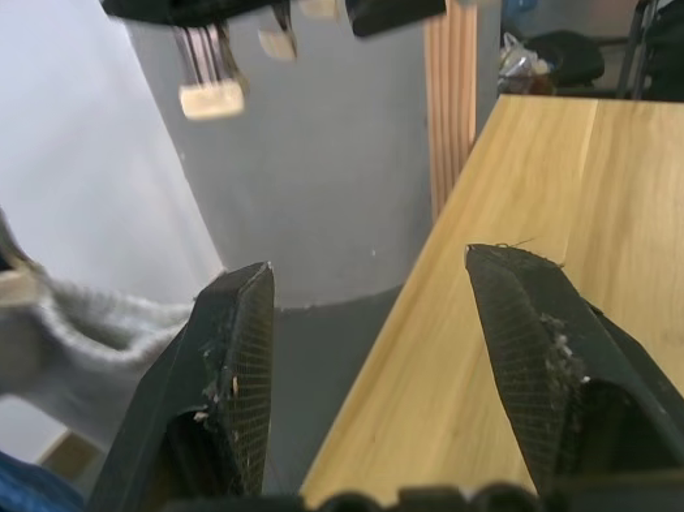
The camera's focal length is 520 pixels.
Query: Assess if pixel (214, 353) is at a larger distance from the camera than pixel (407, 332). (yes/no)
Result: No.
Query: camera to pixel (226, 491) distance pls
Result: Roughly 6.9 centimeters from the viewpoint.
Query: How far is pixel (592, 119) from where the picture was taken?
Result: Somewhere near 47.6 centimeters.
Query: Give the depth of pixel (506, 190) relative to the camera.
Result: About 41.2 centimeters from the camera.
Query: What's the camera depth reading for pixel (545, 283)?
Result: That's 7.9 centimeters.
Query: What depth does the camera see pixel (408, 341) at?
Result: Estimated at 32.5 centimeters.
